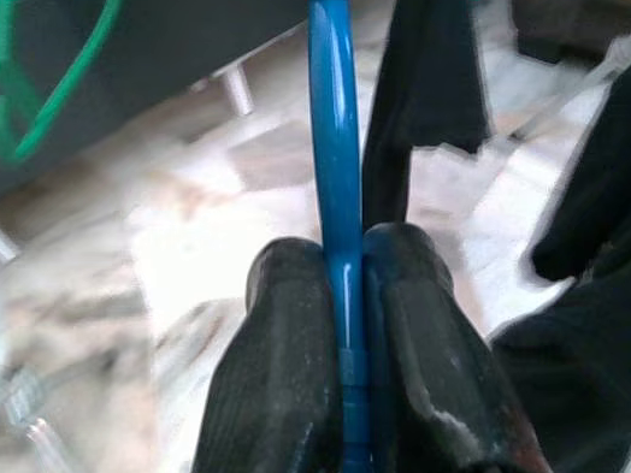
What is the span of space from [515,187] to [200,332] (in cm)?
72.2

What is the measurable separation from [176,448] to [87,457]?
0.509ft

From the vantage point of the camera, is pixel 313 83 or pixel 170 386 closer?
pixel 313 83

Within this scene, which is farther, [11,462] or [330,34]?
[11,462]

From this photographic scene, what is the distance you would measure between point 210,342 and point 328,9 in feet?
2.908

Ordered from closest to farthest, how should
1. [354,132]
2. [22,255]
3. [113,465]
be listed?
[354,132] < [113,465] < [22,255]

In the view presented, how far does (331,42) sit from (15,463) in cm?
99.3

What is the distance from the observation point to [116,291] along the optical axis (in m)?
1.033

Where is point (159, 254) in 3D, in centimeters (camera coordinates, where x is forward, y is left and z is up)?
(108.2, 34.7, -4.0)

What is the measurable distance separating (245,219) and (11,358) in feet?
1.793

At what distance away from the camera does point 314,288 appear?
0.078 metres

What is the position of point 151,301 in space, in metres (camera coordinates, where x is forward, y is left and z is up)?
(1.002, 0.338, -0.134)

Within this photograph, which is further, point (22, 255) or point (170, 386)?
point (22, 255)

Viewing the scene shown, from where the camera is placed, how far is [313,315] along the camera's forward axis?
69 millimetres

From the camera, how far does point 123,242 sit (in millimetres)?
1126

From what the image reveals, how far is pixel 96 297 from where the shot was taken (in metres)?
1.029

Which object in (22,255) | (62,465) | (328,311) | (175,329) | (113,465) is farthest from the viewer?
(22,255)

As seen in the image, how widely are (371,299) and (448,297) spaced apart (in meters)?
0.015

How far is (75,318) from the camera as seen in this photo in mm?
1004

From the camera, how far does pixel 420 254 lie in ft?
0.279

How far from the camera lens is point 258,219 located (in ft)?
3.623

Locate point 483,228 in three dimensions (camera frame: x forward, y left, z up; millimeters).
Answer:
(991, -340, 18)

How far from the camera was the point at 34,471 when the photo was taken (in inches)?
32.07
